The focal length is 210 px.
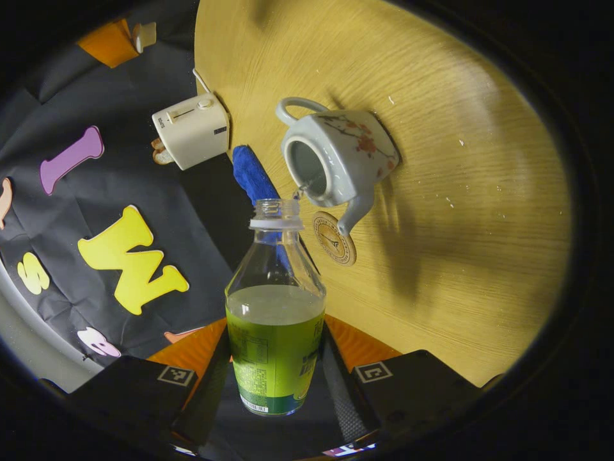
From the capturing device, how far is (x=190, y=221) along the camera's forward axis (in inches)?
19.95

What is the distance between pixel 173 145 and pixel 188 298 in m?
0.51

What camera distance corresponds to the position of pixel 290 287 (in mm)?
96

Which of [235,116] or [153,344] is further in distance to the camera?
[153,344]

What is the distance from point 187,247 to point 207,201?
0.540ft

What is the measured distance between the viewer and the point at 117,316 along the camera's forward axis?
42.9 centimetres

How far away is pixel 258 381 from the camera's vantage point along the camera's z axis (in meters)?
0.09

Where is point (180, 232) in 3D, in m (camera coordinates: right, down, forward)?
(-0.355, 0.006, 0.499)

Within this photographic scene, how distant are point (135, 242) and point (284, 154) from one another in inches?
23.01

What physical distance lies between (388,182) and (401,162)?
24mm

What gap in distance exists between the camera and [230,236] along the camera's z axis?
1.842 ft

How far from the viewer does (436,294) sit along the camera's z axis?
0.463 feet

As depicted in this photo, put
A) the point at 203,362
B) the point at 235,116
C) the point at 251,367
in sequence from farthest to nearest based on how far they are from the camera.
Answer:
the point at 235,116
the point at 251,367
the point at 203,362

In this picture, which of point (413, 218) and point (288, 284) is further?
point (413, 218)

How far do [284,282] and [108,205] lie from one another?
2.131 feet

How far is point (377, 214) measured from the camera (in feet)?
0.56

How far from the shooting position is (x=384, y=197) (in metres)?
0.15

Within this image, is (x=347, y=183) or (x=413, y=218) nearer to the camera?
(x=347, y=183)

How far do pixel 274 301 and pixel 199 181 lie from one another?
0.54 meters

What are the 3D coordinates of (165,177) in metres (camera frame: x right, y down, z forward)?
(-0.392, -0.178, 0.461)

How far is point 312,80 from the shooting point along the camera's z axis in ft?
0.43

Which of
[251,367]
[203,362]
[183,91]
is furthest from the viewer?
[183,91]

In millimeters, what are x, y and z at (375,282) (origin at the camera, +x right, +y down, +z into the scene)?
(82, 67, 223)
